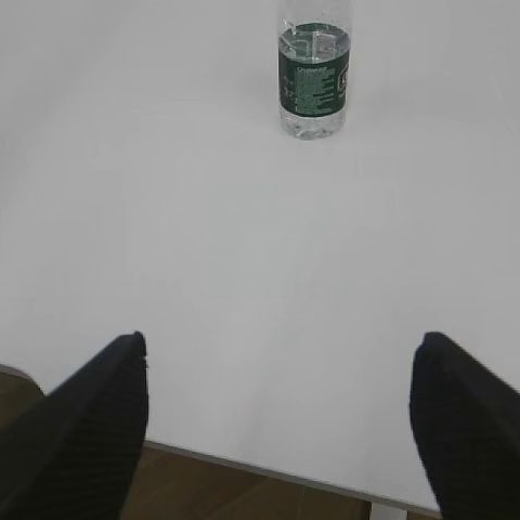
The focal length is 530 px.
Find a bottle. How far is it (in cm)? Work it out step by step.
Pixel: (313, 75)
Opposite edges: (277, 69), (348, 69)
Apparent size = 348 - 277 = 71 px
Actual size ≈ 5.9 cm
Depth = focal length · actual size / apparent size = 530 · 5.9 / 71 = 44.0 cm
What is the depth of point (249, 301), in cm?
38.5
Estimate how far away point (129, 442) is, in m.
0.11
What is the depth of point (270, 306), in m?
0.38
